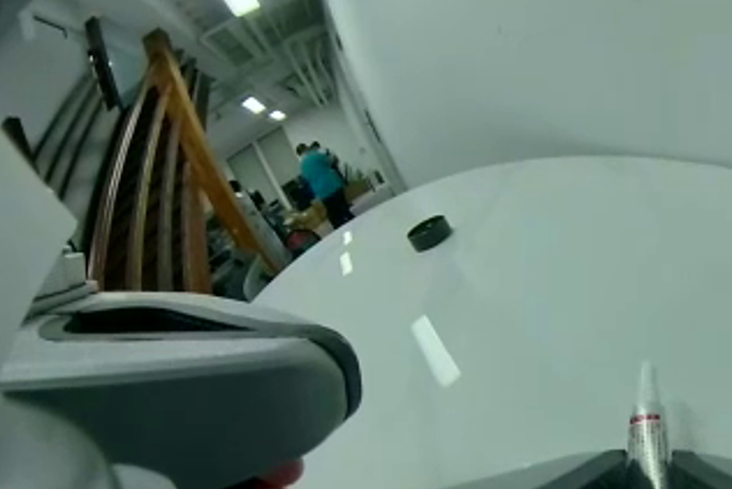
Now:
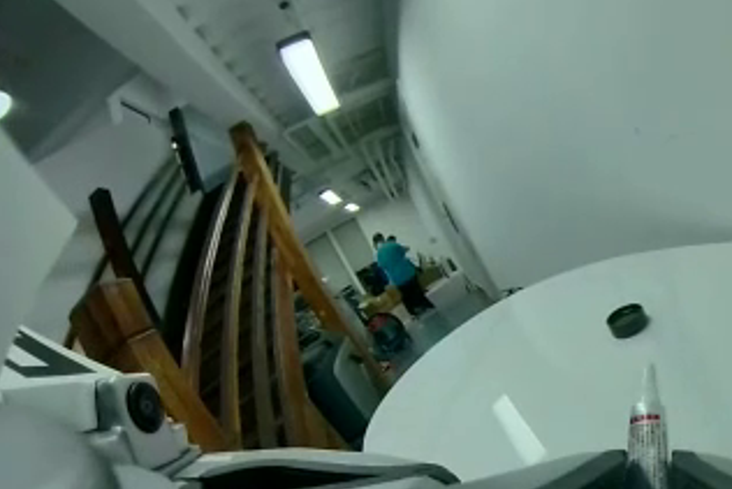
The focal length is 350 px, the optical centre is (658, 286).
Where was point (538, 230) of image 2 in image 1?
[438, 140]
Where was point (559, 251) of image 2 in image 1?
[456, 163]
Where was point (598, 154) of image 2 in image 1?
[472, 57]
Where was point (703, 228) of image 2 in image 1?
[559, 141]
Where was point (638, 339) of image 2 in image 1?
[435, 254]
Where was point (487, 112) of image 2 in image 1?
[390, 11]
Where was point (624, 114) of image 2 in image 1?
[488, 13]
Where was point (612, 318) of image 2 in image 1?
[417, 231]
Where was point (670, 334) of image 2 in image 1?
[462, 250]
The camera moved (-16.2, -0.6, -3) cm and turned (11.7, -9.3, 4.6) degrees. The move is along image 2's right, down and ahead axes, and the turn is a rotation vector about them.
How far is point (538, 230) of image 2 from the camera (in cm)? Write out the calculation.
In image 1: (438, 140)
Lens distortion: too large to triangulate
Estimated depth ≈ 129.9 cm
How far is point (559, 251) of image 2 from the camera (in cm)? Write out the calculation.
In image 1: (456, 163)
Lens distortion: too large to triangulate
Estimated depth ≈ 124.7 cm
